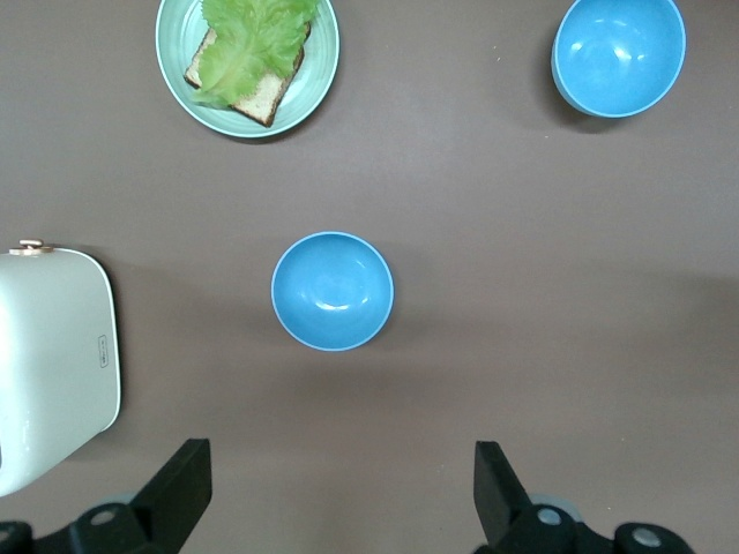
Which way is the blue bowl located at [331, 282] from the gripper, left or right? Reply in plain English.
Easy: left.
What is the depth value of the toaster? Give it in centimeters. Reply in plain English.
I'd estimate 44.3 cm.
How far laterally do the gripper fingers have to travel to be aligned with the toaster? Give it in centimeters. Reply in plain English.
Roughly 30.3 cm left for the toaster.
